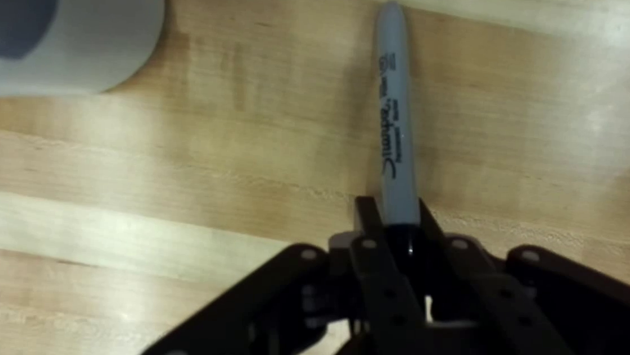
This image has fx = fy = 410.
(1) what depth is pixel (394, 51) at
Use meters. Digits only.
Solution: 0.162
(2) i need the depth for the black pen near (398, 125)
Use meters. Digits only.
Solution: 0.156
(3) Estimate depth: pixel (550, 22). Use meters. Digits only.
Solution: 0.170
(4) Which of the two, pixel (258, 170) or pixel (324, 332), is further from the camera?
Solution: pixel (258, 170)
